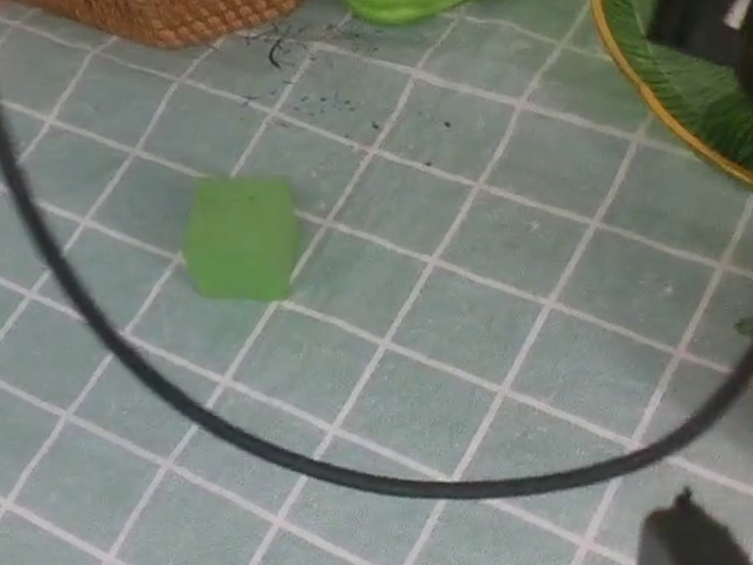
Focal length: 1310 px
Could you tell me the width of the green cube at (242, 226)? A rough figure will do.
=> About 43 millimeters.
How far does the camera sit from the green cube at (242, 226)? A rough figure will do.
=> About 492 millimeters.
